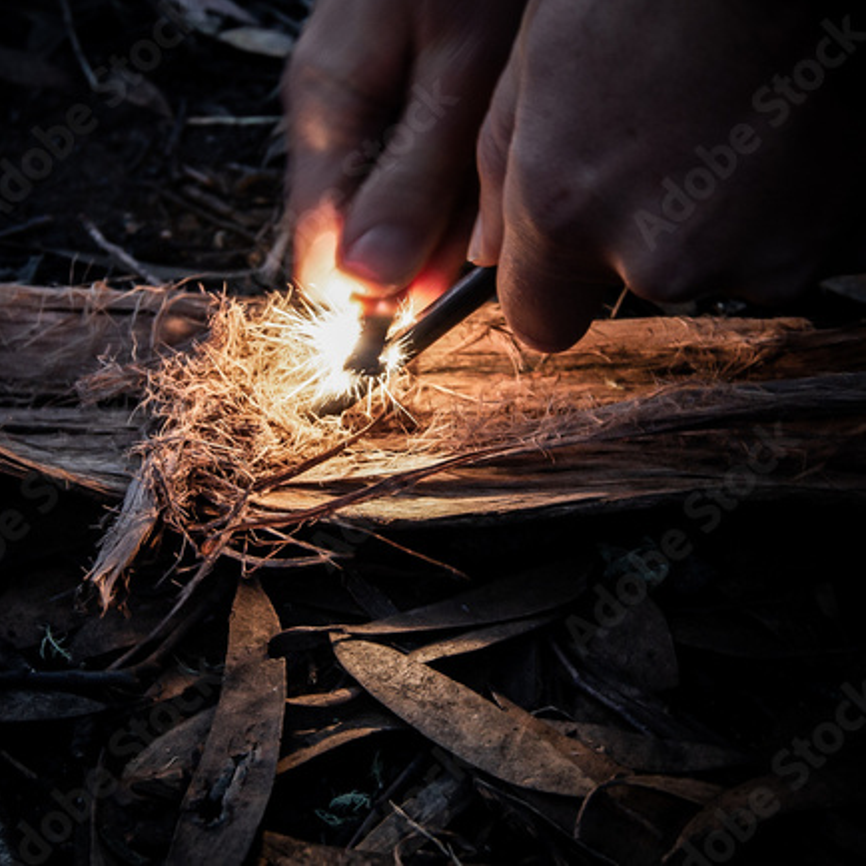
The dry leaf at pixel (473, 723) is how far from the metal striker rod at pixel (426, 330) (millimeters)? Answer in a sentence.
Going straight from the metal striker rod at pixel (426, 330) to the dry leaf at pixel (473, 723) covers 94mm.
camera to the dry leaf at pixel (473, 723) distance pls
(Unit: millimeters) Answer in a sentence.
The dry leaf at pixel (473, 723) is at a depth of 225mm.
